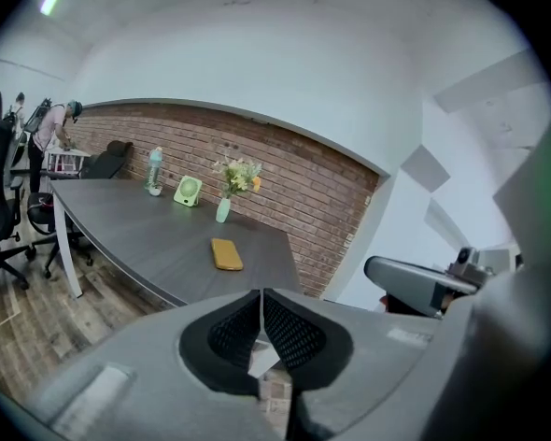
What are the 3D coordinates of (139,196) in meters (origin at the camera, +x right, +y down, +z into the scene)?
(-0.703, -0.126, 0.543)

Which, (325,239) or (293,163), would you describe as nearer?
(293,163)

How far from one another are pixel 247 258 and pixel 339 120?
0.97m

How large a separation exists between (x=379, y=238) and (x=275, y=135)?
1008mm

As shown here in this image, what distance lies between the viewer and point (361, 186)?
973 mm

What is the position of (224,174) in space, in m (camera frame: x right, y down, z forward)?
(-0.226, -0.208, 0.588)

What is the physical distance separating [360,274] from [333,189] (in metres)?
0.63

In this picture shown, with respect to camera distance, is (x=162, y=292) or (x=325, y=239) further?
(x=325, y=239)

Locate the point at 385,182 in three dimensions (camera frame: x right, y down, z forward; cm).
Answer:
(80.3, -27.4, 87.9)

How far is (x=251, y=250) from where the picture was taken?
542 millimetres

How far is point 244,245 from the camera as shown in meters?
0.57

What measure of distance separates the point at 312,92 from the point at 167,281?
1.18 meters

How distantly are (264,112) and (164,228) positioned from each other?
33.58 inches

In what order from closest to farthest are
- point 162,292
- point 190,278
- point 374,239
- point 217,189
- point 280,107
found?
1. point 162,292
2. point 190,278
3. point 280,107
4. point 374,239
5. point 217,189

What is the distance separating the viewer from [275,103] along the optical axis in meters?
0.74

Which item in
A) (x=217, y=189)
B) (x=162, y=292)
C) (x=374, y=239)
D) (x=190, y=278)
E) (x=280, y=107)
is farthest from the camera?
(x=217, y=189)

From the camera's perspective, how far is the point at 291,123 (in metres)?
0.77

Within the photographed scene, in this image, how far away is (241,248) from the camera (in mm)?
532

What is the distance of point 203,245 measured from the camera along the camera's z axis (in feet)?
1.42

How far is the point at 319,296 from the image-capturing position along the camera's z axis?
114.1 cm

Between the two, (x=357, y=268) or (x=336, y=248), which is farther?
(x=336, y=248)

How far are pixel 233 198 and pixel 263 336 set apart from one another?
90.9cm

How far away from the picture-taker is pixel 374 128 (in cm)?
75.9
